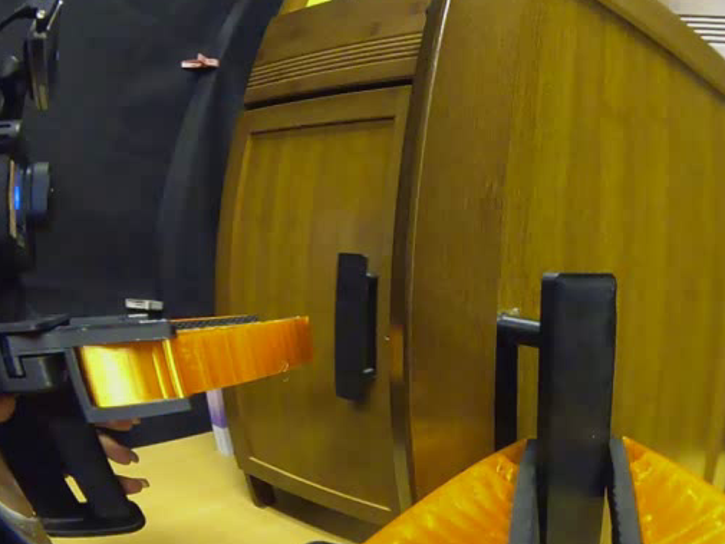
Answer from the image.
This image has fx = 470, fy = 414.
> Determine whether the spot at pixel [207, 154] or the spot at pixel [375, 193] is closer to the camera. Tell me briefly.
The spot at pixel [375, 193] is closer.
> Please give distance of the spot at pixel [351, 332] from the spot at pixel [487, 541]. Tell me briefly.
Straight line: 12.9 inches.
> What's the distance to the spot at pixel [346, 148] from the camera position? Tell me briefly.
Roughly 17.6 inches.
